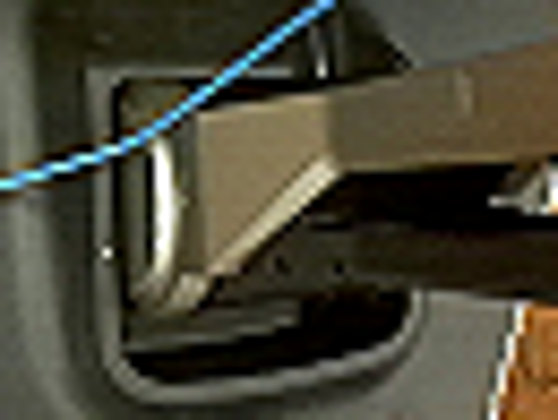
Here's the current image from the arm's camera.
1. What is the direct line distance between pixel (90, 124) and pixel (158, 278)? I need it in cm. Answer in a sentence.
I get 9.0 centimeters.
2. quick check: pixel (158, 278) or pixel (364, 4) closer to cam? Tell me briefly.
Pixel (158, 278), by the look of it.
3. Which object, pixel (347, 338) or pixel (47, 338), has more distance to the camera? Answer in a sentence.
My answer is pixel (347, 338).
